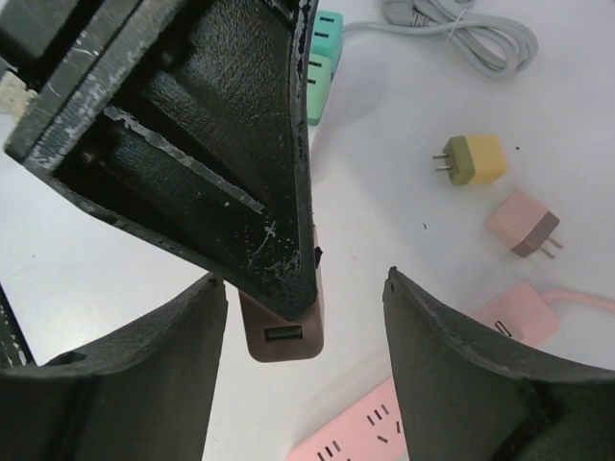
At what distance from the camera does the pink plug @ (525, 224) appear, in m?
Roughly 0.348 metres.
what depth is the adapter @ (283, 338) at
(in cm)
About 13.6 centimetres.
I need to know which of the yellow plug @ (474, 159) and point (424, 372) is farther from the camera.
Farther: the yellow plug @ (474, 159)
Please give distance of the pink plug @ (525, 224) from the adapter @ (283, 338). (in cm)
Around 28.9 centimetres, point to point.
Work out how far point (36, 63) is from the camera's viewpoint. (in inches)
About 3.4 inches from the camera.
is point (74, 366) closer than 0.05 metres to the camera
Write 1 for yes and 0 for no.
0
